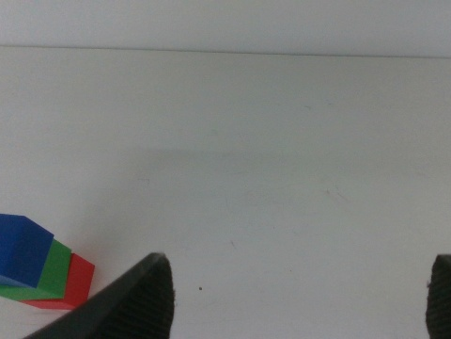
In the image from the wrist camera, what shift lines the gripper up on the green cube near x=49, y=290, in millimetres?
left 216 mm; down 167 mm
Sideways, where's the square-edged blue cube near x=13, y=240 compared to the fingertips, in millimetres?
left 222 mm
